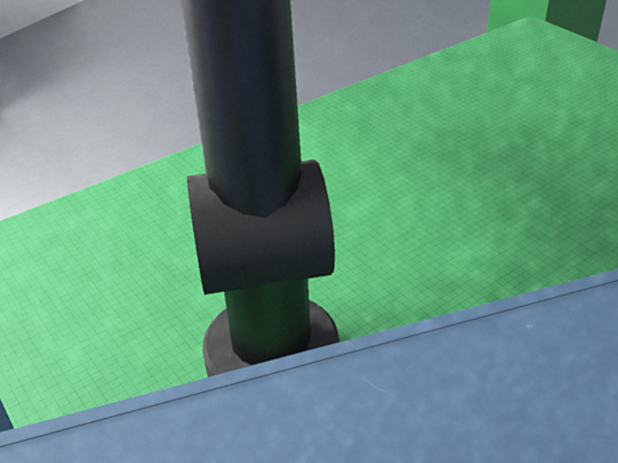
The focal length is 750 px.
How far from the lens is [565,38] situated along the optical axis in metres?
1.23

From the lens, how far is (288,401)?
252 millimetres

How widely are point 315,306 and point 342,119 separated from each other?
0.41 meters

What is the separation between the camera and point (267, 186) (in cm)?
54.1

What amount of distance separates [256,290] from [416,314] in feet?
0.70

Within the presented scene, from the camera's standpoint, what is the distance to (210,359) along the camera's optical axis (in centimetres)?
66.3

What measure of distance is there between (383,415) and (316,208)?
1.056 ft

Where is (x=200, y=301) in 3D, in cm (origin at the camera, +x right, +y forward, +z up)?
(-11.2, 77.0, -7.2)

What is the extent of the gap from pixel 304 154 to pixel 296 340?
384 millimetres

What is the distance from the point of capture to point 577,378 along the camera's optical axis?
25.5 centimetres

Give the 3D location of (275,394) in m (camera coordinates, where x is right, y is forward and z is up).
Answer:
(-0.011, 0.254, -0.056)

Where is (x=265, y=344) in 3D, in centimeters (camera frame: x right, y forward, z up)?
(-3.7, 63.4, -9.6)

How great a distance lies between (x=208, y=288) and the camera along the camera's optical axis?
57.2 cm

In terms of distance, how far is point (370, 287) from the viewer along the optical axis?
77.7 centimetres

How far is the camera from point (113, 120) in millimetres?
2589

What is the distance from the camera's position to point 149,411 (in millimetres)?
251

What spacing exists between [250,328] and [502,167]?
0.46 metres

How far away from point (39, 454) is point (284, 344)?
405 millimetres
